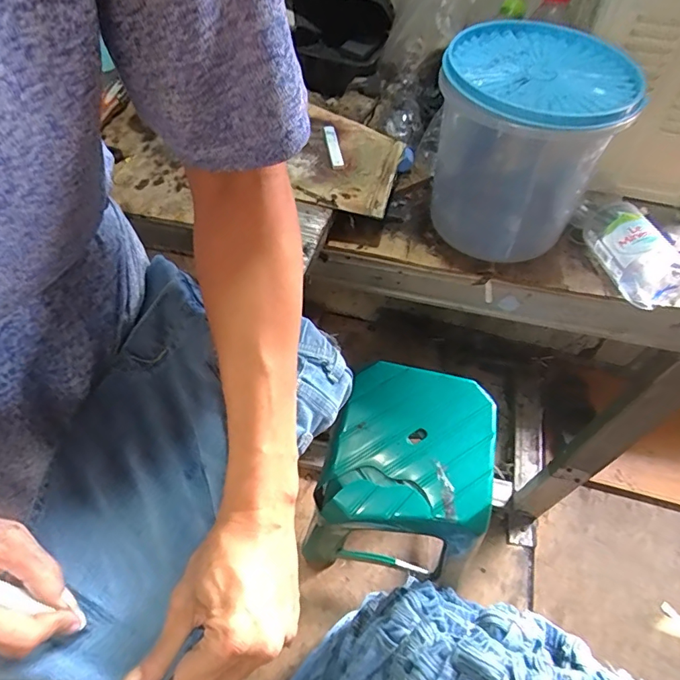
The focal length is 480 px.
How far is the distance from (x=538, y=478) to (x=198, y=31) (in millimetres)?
1056

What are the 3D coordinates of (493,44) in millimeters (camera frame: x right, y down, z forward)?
(163, -314, 508)

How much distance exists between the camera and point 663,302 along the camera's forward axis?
548mm

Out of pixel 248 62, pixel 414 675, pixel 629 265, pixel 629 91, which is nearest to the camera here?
pixel 248 62

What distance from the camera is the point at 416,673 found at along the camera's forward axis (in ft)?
1.970

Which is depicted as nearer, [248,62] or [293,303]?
[248,62]

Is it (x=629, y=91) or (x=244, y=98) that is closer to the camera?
(x=244, y=98)

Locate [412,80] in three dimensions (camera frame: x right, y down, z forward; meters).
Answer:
(0.101, -0.361, 0.666)

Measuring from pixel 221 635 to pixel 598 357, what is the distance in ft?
4.488

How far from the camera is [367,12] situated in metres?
0.731

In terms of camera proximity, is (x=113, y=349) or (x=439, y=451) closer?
(x=113, y=349)

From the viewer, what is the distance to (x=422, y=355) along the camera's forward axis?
1405mm

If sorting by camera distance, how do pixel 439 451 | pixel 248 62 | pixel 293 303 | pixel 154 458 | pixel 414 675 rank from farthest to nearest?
pixel 439 451 > pixel 414 675 > pixel 154 458 > pixel 293 303 > pixel 248 62

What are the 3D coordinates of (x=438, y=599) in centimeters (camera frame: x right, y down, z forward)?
(16.1, 42.6, 78.4)

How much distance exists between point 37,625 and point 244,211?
0.285 meters

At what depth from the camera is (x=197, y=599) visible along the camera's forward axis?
31.9 centimetres

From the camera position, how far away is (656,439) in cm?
127.7

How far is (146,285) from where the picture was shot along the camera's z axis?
0.446 meters

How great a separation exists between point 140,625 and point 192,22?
0.376 m

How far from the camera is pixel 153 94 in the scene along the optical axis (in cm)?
27.4

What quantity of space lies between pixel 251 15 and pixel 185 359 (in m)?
0.271

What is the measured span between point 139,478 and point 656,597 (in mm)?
1294

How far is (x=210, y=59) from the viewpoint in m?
0.249
